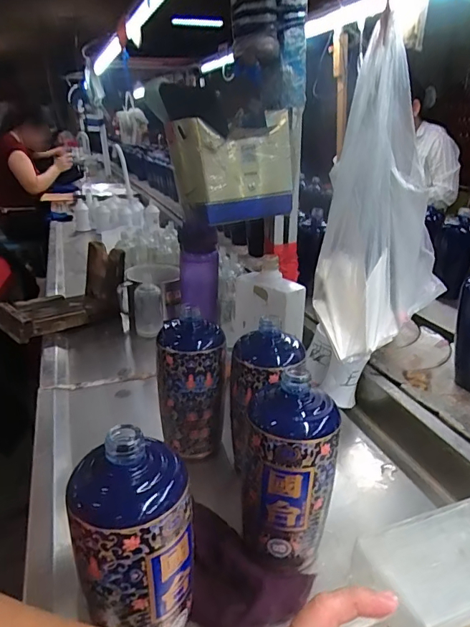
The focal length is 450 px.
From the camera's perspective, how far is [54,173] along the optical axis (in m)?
2.360

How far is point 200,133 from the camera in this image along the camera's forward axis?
573 mm

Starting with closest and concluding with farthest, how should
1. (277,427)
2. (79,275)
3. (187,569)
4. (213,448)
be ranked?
(187,569)
(277,427)
(213,448)
(79,275)

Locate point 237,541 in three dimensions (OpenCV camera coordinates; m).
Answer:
(0.002, 0.212, 0.417)

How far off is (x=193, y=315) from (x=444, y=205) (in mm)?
2001

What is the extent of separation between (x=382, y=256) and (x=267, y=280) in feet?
0.649

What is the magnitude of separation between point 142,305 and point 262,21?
51.0cm

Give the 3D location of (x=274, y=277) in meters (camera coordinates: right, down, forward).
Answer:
(0.059, -0.053, 0.670)

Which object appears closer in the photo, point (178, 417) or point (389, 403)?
point (178, 417)

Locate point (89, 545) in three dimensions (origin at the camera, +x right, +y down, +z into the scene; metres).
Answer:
(-0.091, 0.146, 0.282)

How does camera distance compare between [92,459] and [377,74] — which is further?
[377,74]

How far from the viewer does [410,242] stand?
52.3cm

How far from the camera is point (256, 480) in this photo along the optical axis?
1.260ft

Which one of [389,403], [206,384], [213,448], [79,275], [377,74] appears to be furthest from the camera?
[79,275]

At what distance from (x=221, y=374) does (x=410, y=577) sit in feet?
0.889

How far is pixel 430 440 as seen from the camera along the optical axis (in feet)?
1.875

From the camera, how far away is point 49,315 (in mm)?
894

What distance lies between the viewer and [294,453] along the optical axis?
0.359 m

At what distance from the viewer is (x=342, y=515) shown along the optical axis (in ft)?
1.599

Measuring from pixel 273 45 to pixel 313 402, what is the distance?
18.99 inches

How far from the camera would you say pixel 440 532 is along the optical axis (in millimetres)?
408

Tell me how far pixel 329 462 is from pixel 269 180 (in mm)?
397

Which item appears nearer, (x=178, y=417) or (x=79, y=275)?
(x=178, y=417)
